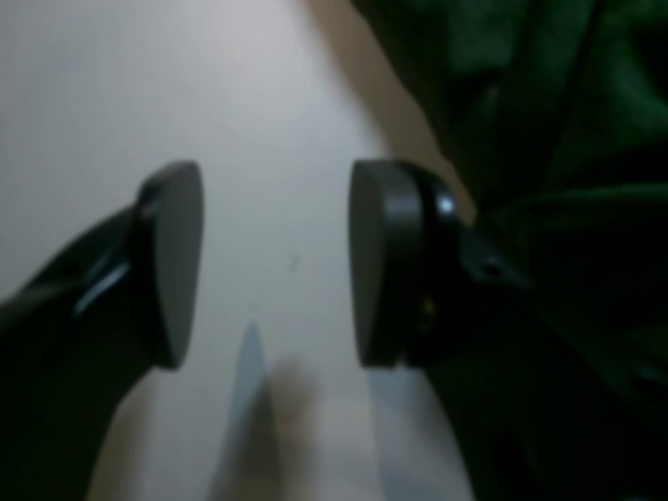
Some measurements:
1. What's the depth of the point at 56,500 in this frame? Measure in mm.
70
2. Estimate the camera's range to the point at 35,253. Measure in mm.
136
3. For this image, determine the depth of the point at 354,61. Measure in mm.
141
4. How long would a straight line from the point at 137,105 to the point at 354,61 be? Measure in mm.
66
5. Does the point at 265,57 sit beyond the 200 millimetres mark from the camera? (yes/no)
No
